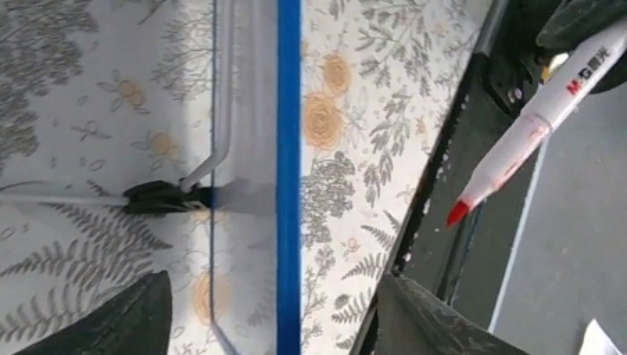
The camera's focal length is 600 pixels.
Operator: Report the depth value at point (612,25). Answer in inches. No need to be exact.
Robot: Maybe 6 in.
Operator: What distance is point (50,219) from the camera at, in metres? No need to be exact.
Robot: Point (50,219) sits about 0.30 m away.
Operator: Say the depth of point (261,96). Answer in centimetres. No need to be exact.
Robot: 17 cm from the camera.
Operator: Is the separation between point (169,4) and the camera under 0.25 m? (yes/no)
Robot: No
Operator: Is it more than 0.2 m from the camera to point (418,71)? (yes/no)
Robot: Yes
